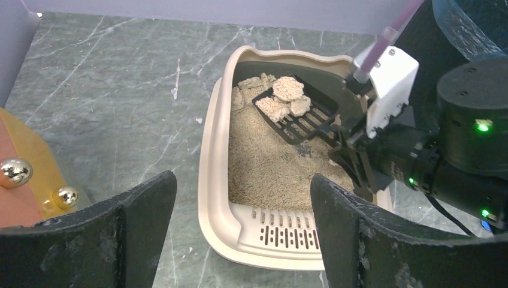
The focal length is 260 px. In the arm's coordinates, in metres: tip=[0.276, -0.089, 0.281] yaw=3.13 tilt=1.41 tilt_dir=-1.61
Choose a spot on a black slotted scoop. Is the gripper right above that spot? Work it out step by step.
Black slotted scoop: pixel (301, 128)
Where the gripper would land: (222, 236)
Gap right in the image ≈ 0.113 m
Gap up in the image ≈ 0.165 m
Image right, in the arm's axes = (cos(yaw), sin(yaw)) = (cos(3.13), sin(3.13)) = (-1.000, 0.012)
Image up, in the arm's axes = (-sin(yaw), cos(yaw)) = (-0.012, -1.000)
Move = gap right × image right + gap up × image up = 0.113 × (-1.000, 0.012) + 0.165 × (-0.012, -1.000) = (-0.115, -0.164) m
Target = tip + move = (0.276, -0.089) + (-0.115, -0.164) = (0.161, -0.253) m
Distance to move = √((-0.115)² + (-0.164)²) = 0.200 m
Lined up (within 0.02 m)? 0.200 ≥ 0.02, so no
